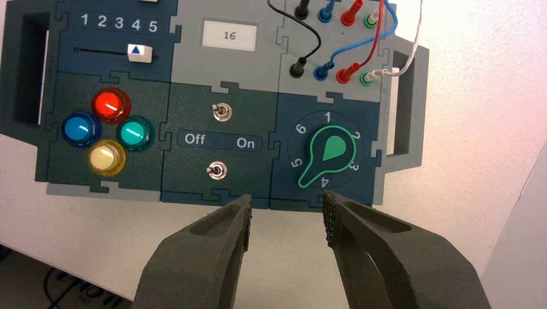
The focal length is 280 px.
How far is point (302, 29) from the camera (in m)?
0.258
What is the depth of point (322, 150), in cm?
23.7
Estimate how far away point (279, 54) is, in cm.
25.6
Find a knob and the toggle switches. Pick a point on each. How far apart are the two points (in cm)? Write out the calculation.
Knob: pixel (332, 151), depth: about 23.6 cm
Toggle switches: pixel (217, 170), depth: about 24.9 cm
Offset in the image plane: about 10.3 cm
Depth offset = 24.9 - 23.6 = 1.3 cm
Distance = sqrt(offset in the image plane^2 + depth offset^2) = sqrt(10.3^2 + 1.3^2) = 10.4 cm
